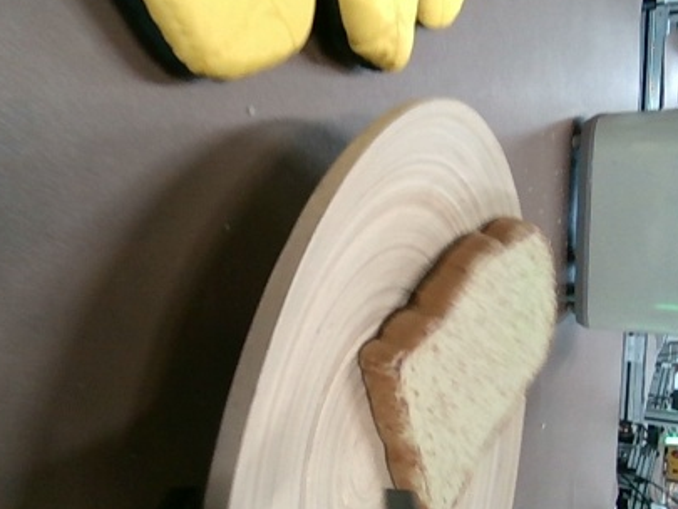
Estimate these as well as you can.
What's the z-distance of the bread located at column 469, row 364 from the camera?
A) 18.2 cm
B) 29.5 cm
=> B)
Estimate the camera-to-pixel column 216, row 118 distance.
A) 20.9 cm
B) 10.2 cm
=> A)
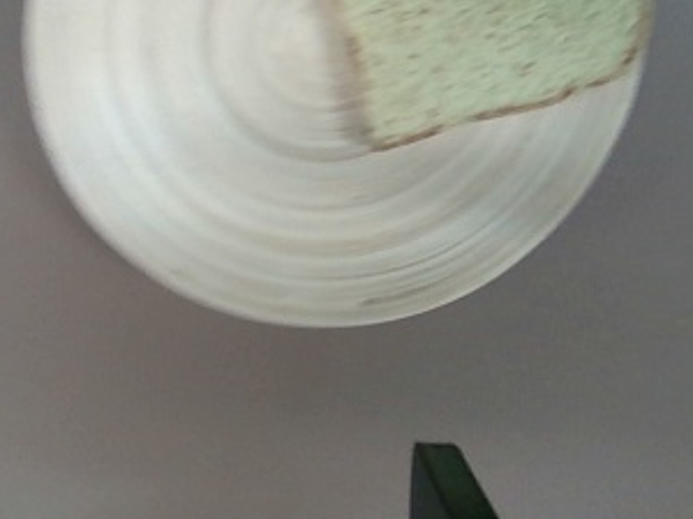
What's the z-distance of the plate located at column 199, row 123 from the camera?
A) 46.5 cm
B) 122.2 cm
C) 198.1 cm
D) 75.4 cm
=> A)
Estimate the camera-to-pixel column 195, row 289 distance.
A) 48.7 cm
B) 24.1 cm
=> A)
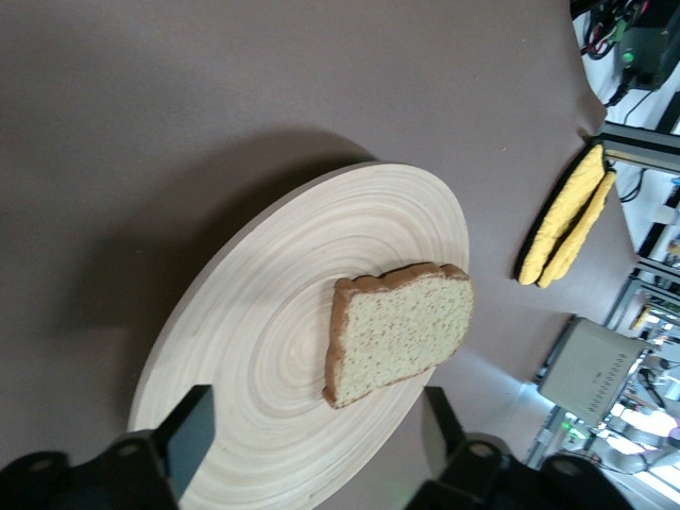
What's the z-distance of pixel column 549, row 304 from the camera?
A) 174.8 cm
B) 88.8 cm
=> B)
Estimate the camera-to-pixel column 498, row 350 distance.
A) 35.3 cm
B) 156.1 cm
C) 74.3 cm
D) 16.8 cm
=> C)
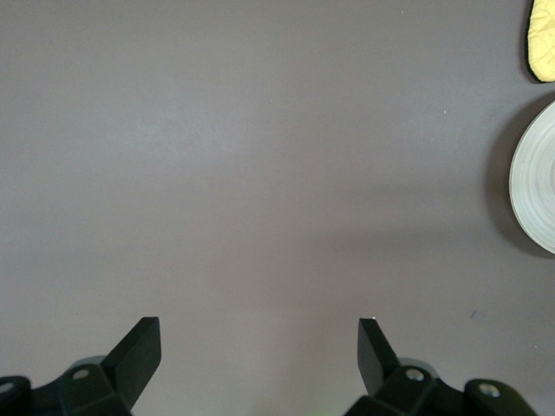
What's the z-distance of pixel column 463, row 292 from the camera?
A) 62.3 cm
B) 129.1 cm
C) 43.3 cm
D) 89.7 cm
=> A)
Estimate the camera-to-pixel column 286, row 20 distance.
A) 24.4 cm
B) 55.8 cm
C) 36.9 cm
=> B)
